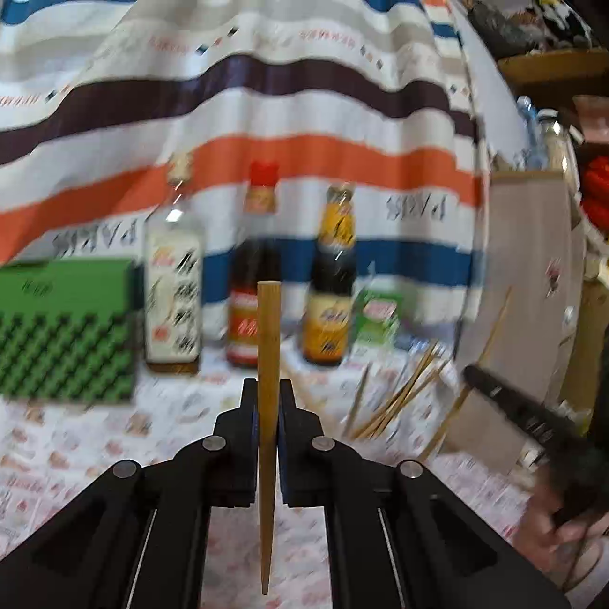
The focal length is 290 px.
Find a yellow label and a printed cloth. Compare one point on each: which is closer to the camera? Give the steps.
Yellow label: pixel (328, 314), depth ≈ 36.0 cm
Printed cloth: pixel (122, 93), depth ≈ 23.0 cm
Comparison: 23.0 < 36.0
Answer: printed cloth
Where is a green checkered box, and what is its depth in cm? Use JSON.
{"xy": [55, 324], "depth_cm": 21.3}
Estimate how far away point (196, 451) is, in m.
0.07
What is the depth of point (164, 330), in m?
0.31
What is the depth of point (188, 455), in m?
0.07
